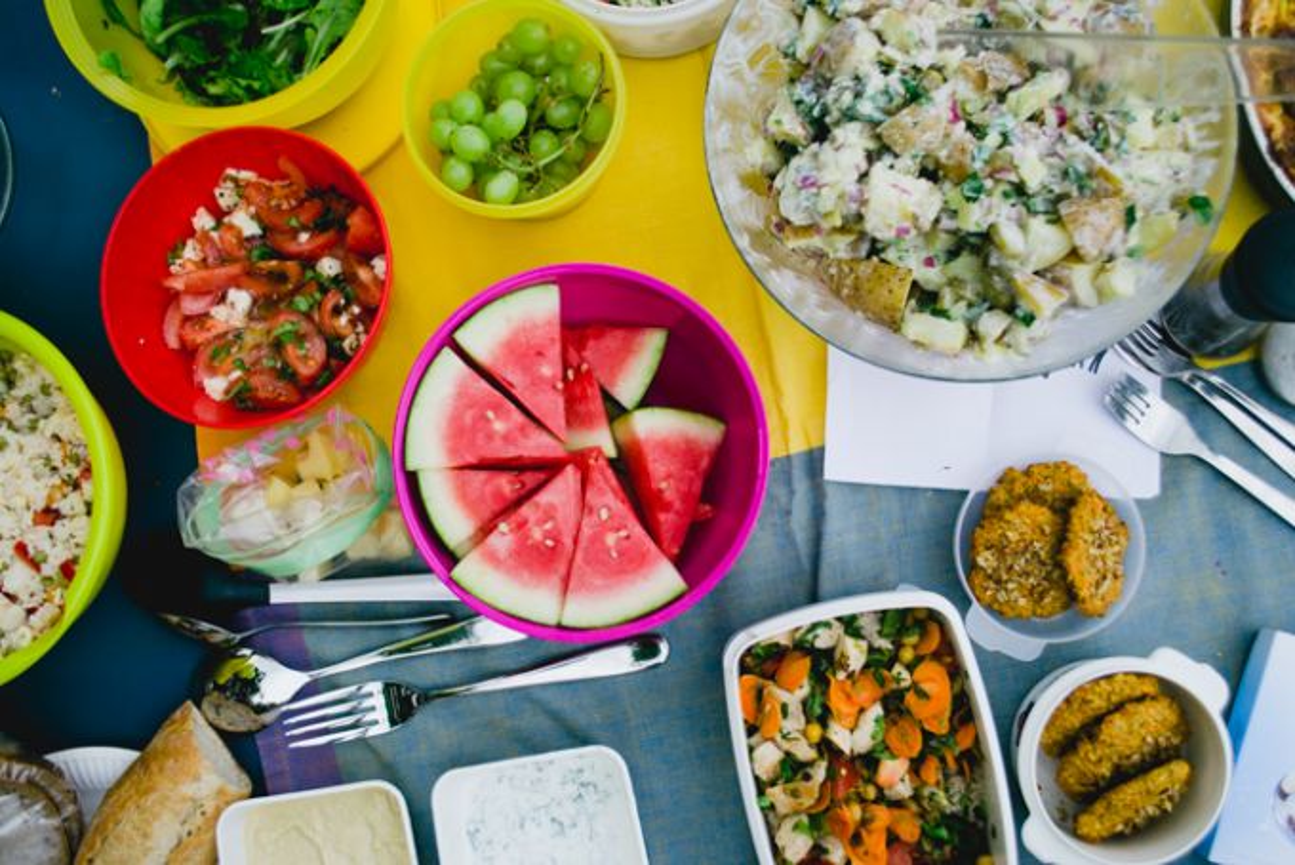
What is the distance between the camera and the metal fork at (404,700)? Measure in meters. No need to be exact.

I'd estimate 0.83 m.

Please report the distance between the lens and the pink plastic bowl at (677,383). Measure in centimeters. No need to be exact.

81 cm.

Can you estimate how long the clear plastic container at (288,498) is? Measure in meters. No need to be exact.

I make the clear plastic container at (288,498) about 0.11 m.

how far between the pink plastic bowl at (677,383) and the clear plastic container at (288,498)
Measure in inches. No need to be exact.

Best guess: 8 in.

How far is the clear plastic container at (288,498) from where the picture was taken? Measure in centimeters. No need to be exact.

79 cm, roughly.

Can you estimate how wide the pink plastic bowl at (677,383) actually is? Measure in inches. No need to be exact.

7 in, roughly.

